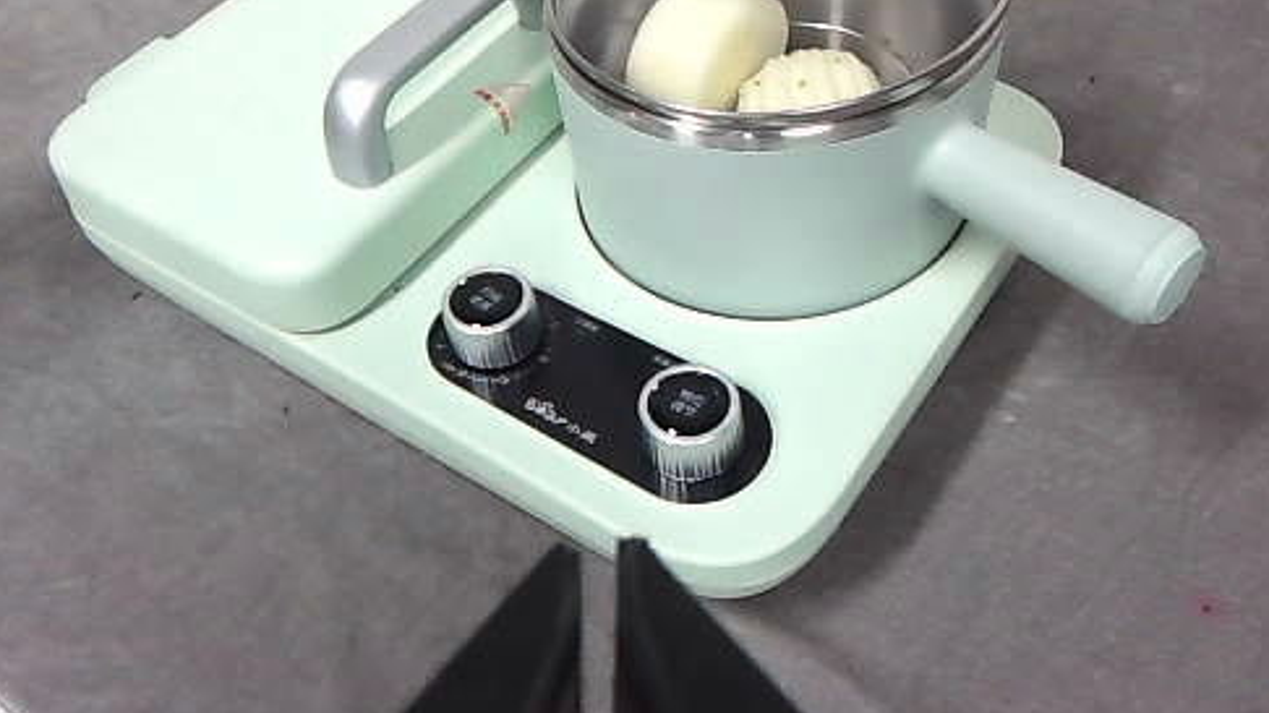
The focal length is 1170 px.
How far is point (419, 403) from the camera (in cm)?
40.9
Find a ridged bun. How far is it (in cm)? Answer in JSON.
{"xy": [813, 79], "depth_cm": 39.9}
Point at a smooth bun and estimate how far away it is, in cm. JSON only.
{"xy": [703, 37], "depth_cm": 41.4}
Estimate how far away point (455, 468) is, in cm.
41.7
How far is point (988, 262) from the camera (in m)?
0.42
